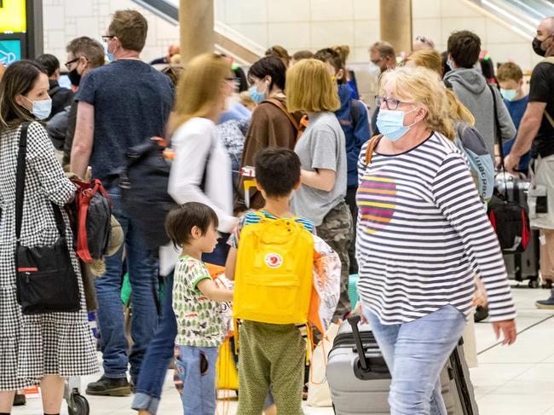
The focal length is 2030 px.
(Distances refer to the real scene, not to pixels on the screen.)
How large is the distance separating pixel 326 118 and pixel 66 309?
2.36 metres

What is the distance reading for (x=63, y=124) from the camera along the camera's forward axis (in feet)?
44.0

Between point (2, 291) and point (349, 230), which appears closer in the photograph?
point (2, 291)

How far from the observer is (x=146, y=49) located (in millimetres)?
33835

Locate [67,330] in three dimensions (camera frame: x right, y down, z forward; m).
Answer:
(-0.97, 0.57, 9.48)

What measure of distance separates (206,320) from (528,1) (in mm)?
21090

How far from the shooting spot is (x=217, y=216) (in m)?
8.88

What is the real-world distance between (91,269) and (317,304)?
5.88ft

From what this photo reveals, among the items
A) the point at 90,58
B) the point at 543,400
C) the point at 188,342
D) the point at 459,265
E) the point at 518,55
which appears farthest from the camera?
the point at 518,55

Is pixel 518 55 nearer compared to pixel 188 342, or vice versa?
pixel 188 342

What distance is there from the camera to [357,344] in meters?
7.47

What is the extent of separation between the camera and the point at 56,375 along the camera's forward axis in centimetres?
948

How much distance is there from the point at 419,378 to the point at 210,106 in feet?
8.69

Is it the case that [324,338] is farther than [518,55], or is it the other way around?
[518,55]

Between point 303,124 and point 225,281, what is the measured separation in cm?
231

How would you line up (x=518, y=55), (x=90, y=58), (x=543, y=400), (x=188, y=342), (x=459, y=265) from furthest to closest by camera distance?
(x=518, y=55) → (x=90, y=58) → (x=543, y=400) → (x=188, y=342) → (x=459, y=265)

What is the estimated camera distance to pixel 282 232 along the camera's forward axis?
8407mm

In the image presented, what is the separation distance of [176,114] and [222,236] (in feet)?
2.45

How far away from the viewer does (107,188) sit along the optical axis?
35.9ft

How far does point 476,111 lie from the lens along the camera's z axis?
1325 centimetres

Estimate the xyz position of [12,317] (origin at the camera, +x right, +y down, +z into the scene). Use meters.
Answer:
(-1.23, 0.51, 9.46)

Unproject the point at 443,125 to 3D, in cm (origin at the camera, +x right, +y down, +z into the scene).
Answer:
(59, -29, 726)

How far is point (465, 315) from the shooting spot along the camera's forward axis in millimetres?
6978
